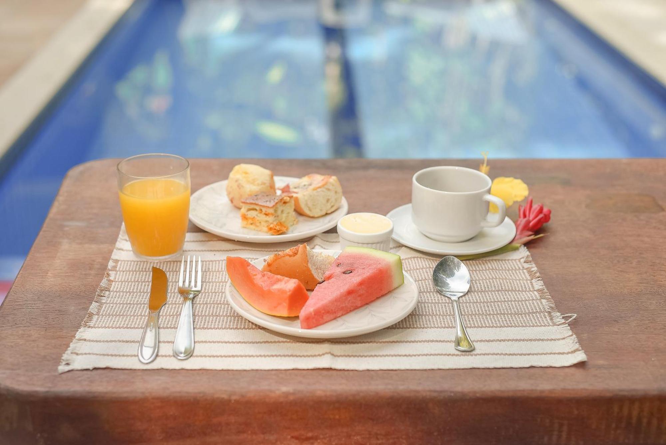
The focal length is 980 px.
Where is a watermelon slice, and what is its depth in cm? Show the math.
Pixel: (352, 284)
Edge pixels: (300, 319), (396, 255)
Size in pixels = √((396 - 300)² + (319 - 255)²) = 115 px
Actual size ≈ 11.1 cm
Distance = focal length × actual size / size in pixels = 980 × 11.1 / 115 = 94.6 cm
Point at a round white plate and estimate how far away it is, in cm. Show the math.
Pixel: (341, 324)
Edge pixels: (231, 306), (413, 308)
Size in pixels = √((413 - 231)² + (308 - 306)²) = 182 px
Actual size ≈ 17.2 cm
Distance = focal length × actual size / size in pixels = 980 × 17.2 / 182 = 92.6 cm
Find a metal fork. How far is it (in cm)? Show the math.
Pixel: (186, 311)
Edge pixels: (181, 359), (193, 255)
Size in pixels = √((193 - 181)² + (359 - 255)²) = 105 px
Actual size ≈ 9.9 cm
Distance = focal length × actual size / size in pixels = 980 × 9.9 / 105 = 92.4 cm
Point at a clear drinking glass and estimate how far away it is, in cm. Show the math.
Pixel: (154, 204)
Edge pixels: (152, 153), (158, 260)
Size in pixels = √((158 - 152)² + (260 - 153)²) = 107 px
Actual size ≈ 11.6 cm
Distance = focal length × actual size / size in pixels = 980 × 11.6 / 107 = 106.2 cm
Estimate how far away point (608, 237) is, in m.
1.134
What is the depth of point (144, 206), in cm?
105.1
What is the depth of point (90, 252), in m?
1.081
